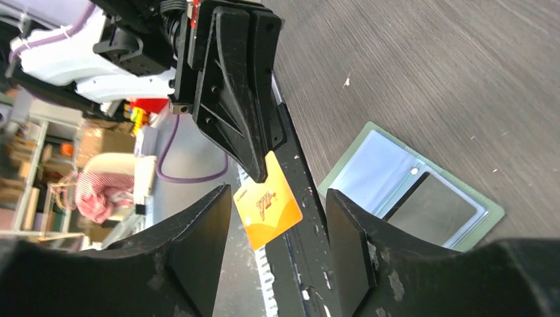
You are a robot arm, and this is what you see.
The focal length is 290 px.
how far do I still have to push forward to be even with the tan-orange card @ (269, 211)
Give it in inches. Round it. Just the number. 1
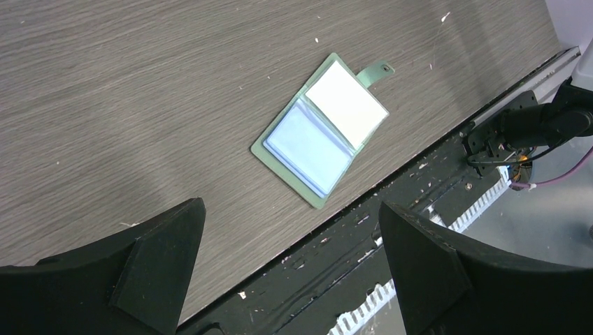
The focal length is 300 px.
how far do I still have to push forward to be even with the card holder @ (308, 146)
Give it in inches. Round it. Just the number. 6
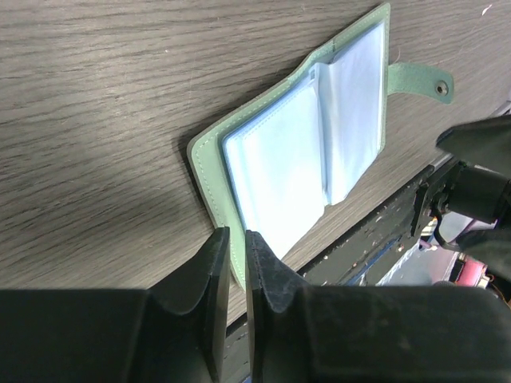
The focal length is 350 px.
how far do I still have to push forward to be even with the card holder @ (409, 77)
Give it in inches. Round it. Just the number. 5
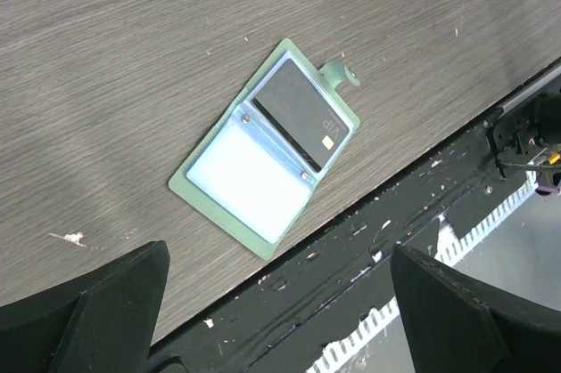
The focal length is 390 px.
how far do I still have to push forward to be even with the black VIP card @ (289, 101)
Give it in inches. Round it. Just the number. 7
